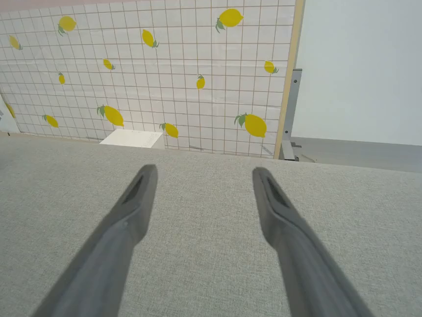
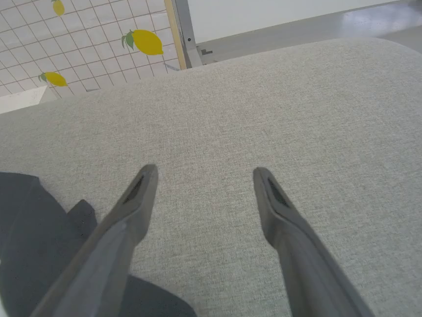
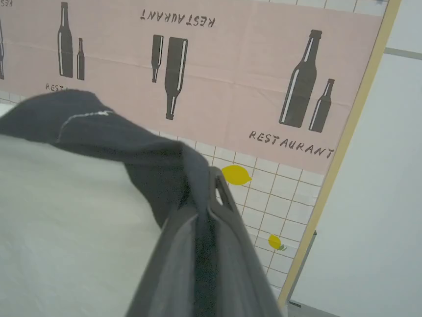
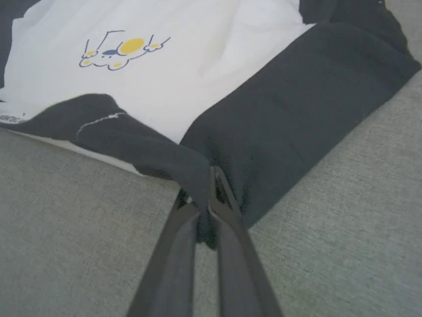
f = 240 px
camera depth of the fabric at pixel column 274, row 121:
157 mm
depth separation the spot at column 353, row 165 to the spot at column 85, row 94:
64 mm
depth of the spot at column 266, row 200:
143 mm
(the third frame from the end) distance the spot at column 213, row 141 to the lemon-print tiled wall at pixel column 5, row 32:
804 mm
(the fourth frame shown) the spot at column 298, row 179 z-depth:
147 mm
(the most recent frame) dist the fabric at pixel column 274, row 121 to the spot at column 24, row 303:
200 mm
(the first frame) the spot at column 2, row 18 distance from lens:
859 mm
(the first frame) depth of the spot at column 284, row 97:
834 mm
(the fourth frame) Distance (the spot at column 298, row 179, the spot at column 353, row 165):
33 mm
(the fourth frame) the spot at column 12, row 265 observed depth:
160 mm
